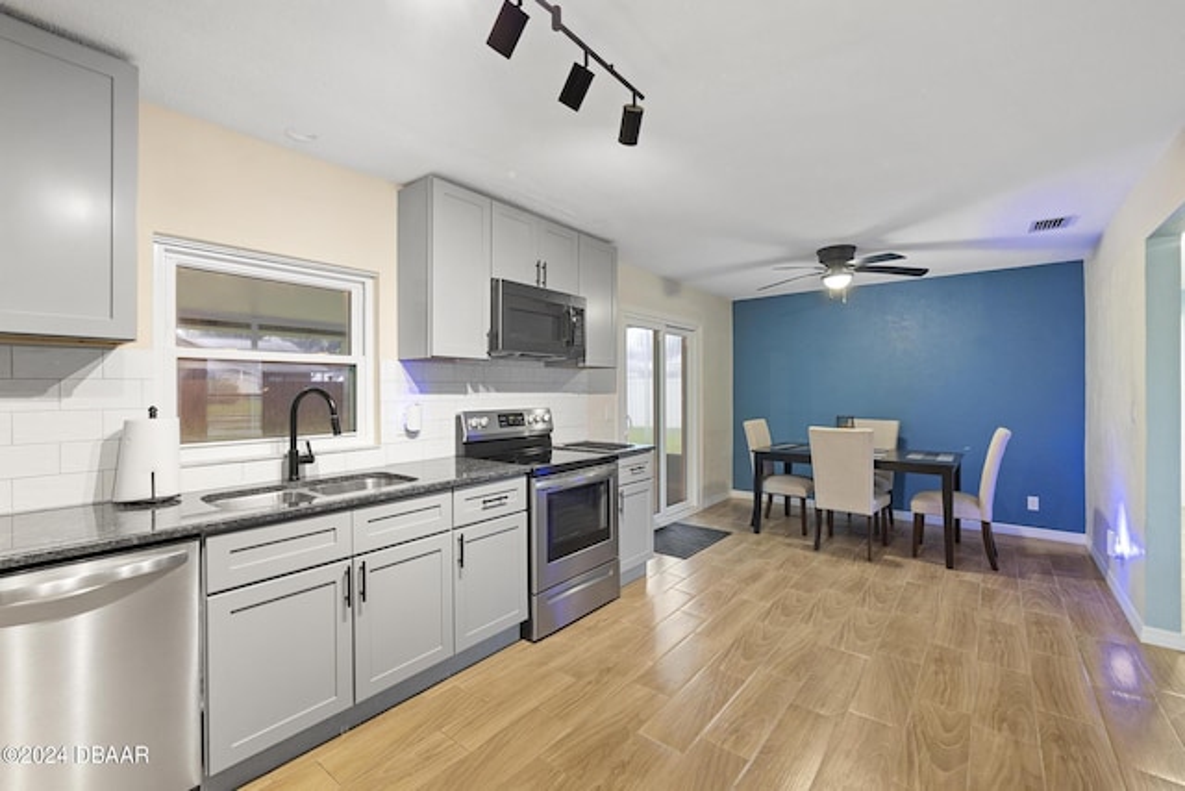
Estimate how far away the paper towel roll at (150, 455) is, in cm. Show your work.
Endpoints: (150, 406), (150, 503)
Physical span ~ 34.9 cm
Span in pixels = 503 - 406 = 97 px
Focal length ~ 530 px
Depth = focal length * physical span / span in pixels = 530 * 34.9 / 97 = 190.7 cm
